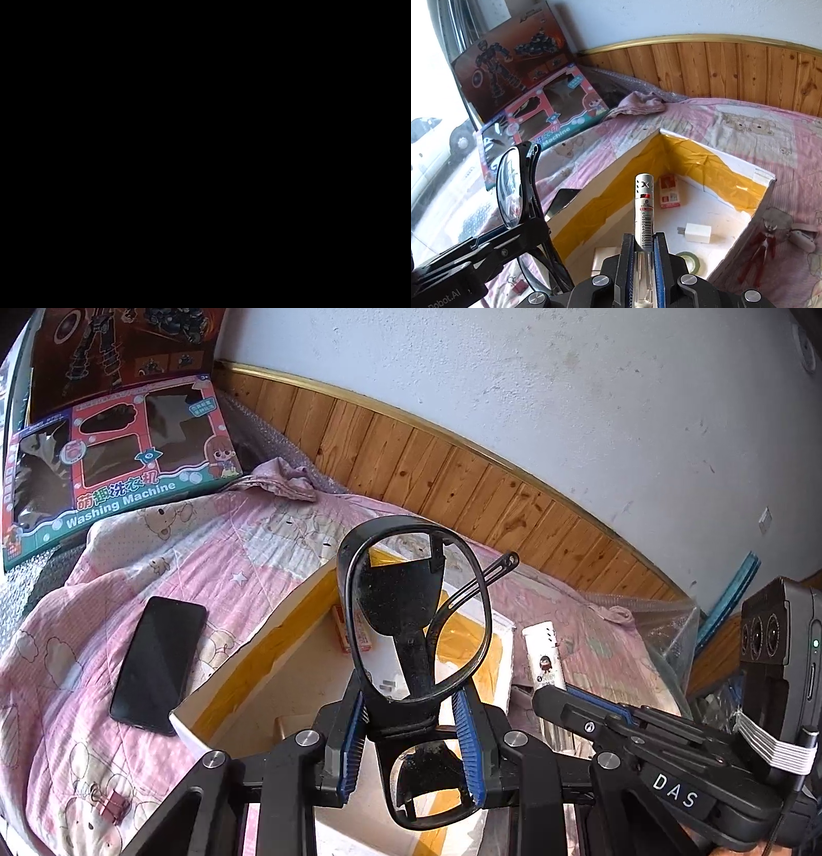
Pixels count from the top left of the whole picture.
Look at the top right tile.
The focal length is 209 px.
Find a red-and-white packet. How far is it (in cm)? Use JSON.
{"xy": [670, 191], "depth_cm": 40.7}
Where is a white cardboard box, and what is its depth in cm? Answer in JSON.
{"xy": [762, 177], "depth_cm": 26.2}
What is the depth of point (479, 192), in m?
0.553
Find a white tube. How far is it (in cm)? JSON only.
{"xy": [643, 211], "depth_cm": 12.0}
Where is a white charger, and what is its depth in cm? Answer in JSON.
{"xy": [698, 232], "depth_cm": 32.0}
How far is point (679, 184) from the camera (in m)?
0.431
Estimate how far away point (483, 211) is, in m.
0.497
